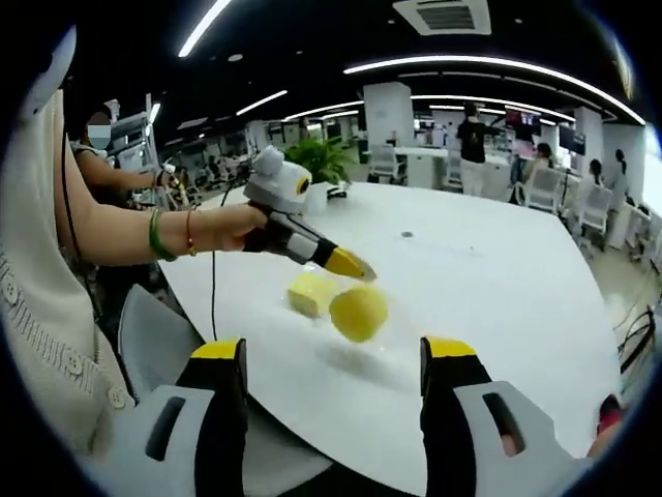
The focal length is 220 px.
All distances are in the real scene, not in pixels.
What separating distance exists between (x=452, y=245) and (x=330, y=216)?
1.591 feet

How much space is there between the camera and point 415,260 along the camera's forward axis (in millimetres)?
535

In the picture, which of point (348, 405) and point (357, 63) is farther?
point (357, 63)

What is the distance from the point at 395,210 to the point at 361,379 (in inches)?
27.94

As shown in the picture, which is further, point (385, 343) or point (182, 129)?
point (182, 129)

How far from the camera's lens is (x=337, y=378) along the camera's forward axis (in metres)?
0.29

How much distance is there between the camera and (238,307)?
45.2cm

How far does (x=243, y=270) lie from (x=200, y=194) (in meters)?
4.89

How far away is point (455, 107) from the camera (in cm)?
431.1

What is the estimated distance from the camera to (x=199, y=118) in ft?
13.30

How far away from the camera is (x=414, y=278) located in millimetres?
475

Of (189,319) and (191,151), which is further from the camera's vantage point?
(191,151)

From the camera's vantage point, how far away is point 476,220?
2.309 feet

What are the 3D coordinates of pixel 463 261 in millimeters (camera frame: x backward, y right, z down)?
(-497, 342, 43)

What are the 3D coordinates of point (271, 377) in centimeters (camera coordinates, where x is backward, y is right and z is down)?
(-29.4, -9.7, 21.1)

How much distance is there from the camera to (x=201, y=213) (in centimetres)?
25.1

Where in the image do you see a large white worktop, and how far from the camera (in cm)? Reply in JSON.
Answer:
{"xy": [497, 269], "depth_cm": 44.1}

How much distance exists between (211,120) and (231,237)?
5.94m

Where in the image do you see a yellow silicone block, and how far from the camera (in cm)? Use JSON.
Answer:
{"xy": [309, 293], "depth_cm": 41.5}
